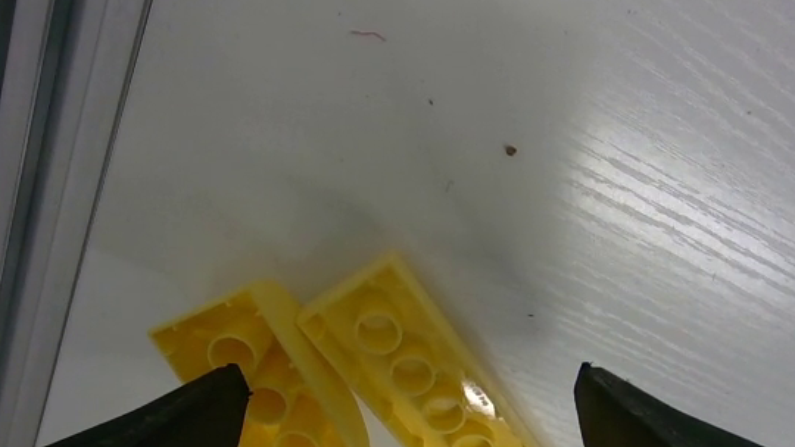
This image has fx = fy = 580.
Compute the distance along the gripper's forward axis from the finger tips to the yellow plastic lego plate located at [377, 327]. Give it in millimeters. 13 mm
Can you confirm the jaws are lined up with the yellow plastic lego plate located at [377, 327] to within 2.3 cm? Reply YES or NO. YES
